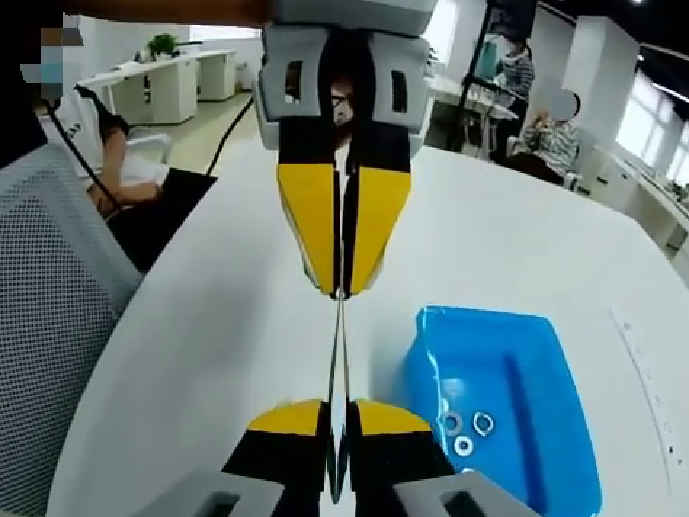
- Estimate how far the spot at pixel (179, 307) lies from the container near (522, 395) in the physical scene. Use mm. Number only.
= 299
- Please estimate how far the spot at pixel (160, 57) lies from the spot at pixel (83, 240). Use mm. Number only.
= 3724
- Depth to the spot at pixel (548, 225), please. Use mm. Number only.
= 468
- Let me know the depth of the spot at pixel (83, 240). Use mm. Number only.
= 191
